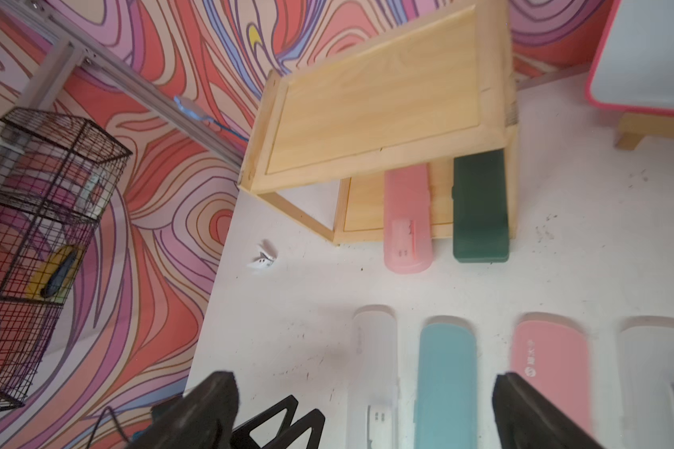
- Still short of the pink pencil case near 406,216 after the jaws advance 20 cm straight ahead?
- yes
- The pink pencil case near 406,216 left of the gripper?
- no
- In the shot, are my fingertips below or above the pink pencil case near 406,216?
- below
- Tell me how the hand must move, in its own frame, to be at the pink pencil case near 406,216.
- right: 5.8 cm, down: 7.9 cm and forward: 33.8 cm
